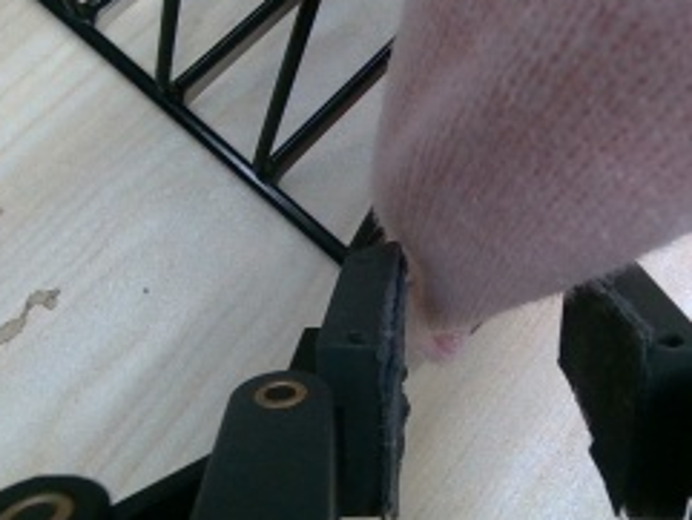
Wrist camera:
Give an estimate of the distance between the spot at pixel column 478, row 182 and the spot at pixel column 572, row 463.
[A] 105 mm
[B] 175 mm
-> A
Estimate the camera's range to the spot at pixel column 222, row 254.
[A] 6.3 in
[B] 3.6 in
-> A
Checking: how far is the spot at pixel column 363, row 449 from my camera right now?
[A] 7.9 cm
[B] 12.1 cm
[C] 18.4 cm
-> A
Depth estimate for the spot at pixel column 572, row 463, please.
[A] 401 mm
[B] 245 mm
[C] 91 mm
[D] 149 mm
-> D
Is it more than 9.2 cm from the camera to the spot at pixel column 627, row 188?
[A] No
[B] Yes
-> A
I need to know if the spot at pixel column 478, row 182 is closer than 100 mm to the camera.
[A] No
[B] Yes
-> B
